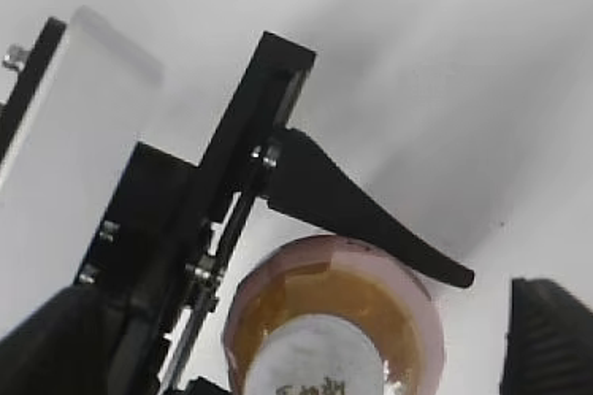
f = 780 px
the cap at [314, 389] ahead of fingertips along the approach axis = 3.0 cm.
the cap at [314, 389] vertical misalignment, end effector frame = Down by 3.4 cm.
